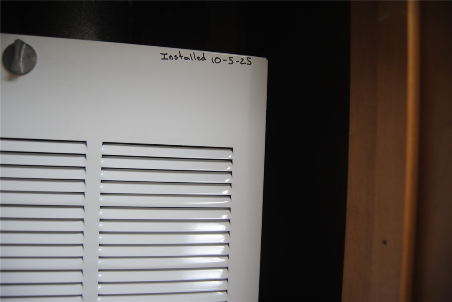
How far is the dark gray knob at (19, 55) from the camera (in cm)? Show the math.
Opposite edges: (19, 39), (19, 75)
Physical size ~ 3.2 cm
Apparent size = 75 - 39 = 36 px
Focal length ~ 340 px
Depth = focal length * physical size / apparent size = 340 * 3.2 / 36 = 30.2 cm
